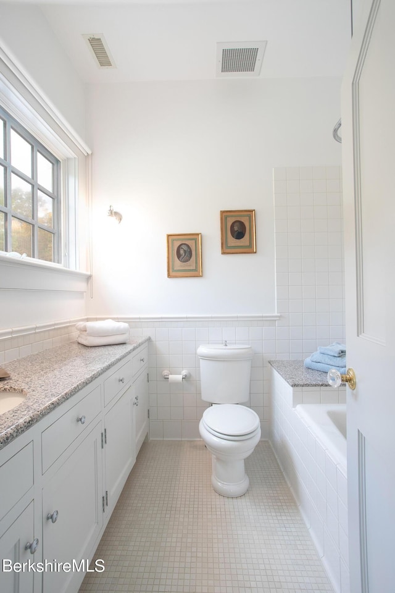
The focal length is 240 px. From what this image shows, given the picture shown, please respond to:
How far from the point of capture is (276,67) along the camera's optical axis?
187cm

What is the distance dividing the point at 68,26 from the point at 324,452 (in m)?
2.81

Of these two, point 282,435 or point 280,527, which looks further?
point 282,435

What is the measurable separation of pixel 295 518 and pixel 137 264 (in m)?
1.89

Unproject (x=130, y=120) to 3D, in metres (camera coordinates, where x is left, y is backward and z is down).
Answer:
(0.55, -2.01, -1.44)

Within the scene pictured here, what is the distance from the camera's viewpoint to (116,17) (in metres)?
1.51

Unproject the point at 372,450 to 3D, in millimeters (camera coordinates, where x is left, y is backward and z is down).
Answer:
(-413, -578, 363)

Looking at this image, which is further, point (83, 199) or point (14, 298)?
point (83, 199)

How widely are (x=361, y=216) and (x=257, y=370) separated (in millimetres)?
1550

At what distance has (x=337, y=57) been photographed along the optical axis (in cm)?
181

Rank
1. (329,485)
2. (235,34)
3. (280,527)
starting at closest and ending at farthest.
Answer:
(329,485), (280,527), (235,34)

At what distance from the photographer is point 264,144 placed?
1981mm

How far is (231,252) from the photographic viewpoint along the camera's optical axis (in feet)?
6.45

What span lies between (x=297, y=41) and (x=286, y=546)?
2971mm

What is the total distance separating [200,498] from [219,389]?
63 centimetres

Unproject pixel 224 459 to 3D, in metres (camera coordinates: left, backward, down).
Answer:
(-0.15, -1.38, 0.92)

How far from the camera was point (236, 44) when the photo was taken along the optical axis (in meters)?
1.66

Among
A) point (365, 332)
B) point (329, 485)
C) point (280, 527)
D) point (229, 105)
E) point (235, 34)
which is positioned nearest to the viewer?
point (365, 332)

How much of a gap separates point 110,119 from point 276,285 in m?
1.92

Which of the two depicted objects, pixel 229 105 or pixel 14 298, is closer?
pixel 14 298

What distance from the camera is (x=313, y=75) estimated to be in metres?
1.95

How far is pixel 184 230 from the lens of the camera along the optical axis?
1.99m

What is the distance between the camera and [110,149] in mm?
2020
